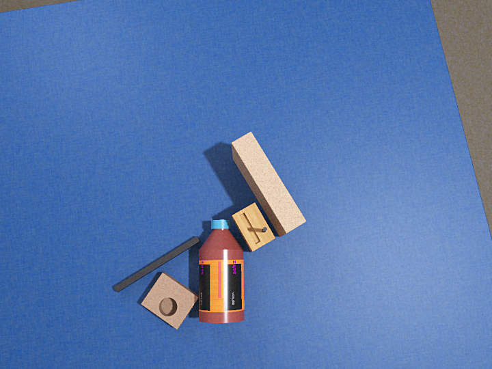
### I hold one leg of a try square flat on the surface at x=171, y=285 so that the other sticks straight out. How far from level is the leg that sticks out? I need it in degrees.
89

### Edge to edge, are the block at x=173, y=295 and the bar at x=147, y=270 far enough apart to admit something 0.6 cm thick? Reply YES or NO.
YES

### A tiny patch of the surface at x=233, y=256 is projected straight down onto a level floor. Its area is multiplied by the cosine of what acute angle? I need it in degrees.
35

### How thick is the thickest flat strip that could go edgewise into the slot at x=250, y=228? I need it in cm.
0.8

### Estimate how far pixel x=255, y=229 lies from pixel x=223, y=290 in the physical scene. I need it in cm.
9.9

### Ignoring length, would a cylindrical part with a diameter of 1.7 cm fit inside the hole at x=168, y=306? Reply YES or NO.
YES

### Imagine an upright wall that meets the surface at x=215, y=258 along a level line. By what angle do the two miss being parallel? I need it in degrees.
79

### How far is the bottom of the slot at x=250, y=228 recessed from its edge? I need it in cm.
0.7

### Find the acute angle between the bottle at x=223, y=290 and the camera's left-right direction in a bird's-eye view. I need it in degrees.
89

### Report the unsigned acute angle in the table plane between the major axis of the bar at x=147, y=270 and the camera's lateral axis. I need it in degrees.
32

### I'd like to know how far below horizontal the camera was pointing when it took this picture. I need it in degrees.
81

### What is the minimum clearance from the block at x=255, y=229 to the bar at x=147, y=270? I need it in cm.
6.2

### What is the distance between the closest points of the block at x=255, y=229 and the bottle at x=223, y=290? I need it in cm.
0.5

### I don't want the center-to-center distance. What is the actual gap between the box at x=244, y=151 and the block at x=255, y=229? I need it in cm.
1.2

